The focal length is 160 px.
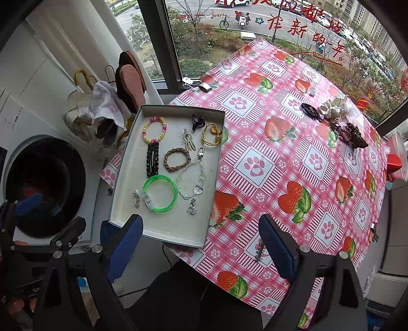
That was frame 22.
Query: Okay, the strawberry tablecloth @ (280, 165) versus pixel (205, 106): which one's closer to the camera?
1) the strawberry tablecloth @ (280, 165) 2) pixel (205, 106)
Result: 1
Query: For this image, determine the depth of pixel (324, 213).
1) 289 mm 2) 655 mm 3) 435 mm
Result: 1
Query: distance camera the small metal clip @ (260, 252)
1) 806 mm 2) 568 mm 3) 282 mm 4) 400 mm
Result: 3
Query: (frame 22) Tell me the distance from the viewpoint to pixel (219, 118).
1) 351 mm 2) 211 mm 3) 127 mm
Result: 1
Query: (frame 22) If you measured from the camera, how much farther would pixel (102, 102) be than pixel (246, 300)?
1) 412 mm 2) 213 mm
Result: 2
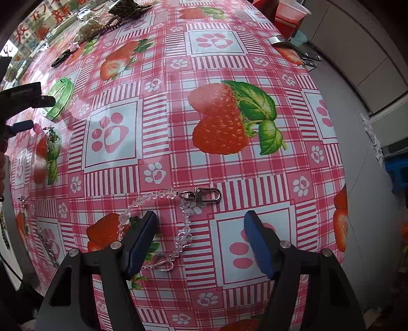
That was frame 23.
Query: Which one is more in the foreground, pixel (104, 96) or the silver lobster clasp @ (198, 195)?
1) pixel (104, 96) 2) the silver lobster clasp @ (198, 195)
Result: 2
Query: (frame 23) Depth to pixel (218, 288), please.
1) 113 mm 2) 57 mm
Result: 1
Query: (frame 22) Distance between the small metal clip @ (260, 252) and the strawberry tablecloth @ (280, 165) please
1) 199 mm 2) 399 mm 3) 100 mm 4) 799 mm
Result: 1
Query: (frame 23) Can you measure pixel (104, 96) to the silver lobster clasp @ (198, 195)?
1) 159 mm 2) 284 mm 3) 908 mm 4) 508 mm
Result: 1
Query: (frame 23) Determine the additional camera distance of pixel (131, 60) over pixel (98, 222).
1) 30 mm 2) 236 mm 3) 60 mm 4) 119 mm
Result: 1
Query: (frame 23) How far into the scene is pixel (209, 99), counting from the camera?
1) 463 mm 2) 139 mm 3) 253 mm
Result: 2
